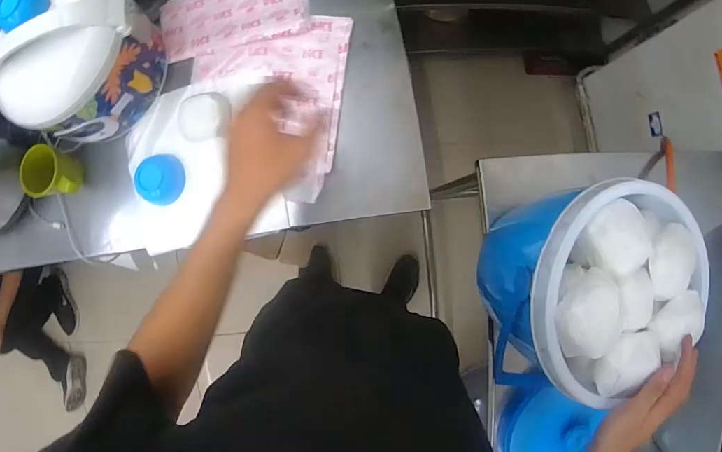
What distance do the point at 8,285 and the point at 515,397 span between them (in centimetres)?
158.4

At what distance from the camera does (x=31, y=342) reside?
1.41m

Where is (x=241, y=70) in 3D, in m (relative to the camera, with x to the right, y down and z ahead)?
(-0.199, -0.269, 0.684)

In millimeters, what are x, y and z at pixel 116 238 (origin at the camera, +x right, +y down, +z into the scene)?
(-446, 18, 698)

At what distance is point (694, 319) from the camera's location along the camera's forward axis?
385mm

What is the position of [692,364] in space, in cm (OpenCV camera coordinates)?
(39.5, 14.9, 37.2)

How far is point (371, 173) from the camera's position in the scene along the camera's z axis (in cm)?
68.1

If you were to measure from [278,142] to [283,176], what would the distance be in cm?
3.3

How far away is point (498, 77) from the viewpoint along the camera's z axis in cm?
158.0

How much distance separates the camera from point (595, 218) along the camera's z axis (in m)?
0.40

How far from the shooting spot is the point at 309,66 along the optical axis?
682mm

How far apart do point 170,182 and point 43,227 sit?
31.5cm

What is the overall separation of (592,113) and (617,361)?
131.9 cm

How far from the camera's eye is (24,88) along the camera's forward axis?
45.3 centimetres

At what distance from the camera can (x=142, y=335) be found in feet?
1.19

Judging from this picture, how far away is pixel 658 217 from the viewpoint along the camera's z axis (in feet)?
1.32

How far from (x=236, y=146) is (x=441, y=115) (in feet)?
4.42
